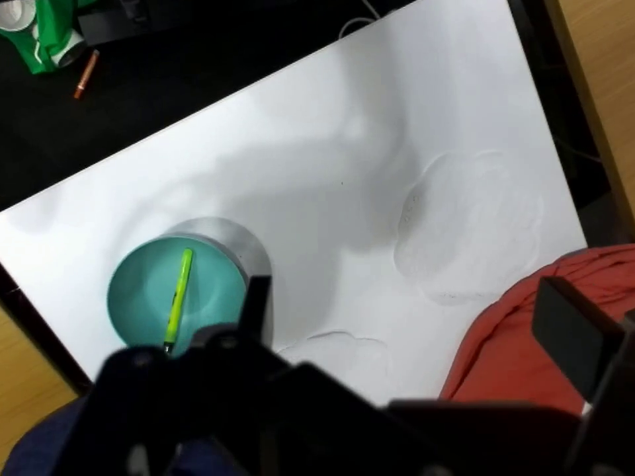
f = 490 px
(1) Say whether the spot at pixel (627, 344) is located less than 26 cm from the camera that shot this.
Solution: yep
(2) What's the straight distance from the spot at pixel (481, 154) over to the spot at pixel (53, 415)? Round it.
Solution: 70 cm
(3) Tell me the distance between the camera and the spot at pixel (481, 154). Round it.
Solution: 73 cm
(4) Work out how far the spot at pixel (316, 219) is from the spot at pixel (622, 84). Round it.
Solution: 52 cm
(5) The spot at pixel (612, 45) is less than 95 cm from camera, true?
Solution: yep
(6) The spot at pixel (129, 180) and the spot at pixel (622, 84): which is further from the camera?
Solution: the spot at pixel (622, 84)
